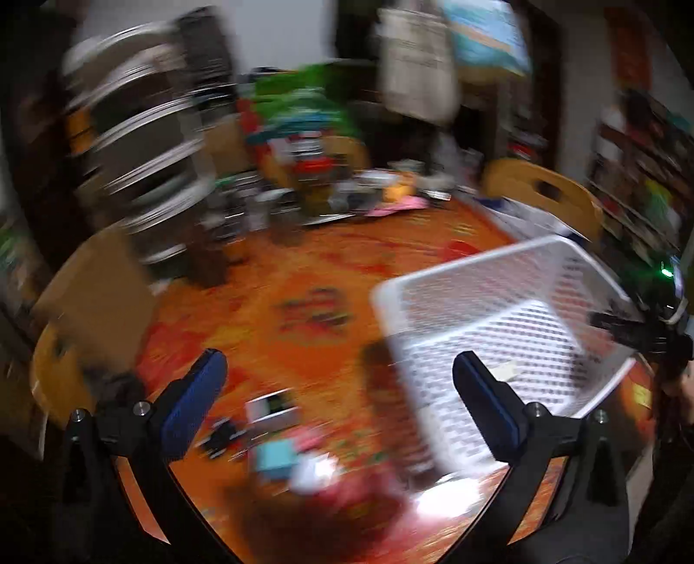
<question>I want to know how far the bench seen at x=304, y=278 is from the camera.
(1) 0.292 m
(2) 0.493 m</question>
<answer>2</answer>
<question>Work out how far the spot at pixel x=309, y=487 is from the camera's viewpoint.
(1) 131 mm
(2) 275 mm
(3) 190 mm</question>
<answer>3</answer>
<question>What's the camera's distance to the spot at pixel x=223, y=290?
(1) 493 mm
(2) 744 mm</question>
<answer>1</answer>
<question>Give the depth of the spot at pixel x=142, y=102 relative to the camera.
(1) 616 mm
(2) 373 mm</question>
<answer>2</answer>
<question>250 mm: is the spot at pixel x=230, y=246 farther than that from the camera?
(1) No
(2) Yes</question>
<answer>2</answer>
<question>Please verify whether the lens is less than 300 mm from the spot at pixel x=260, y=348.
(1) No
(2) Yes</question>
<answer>1</answer>
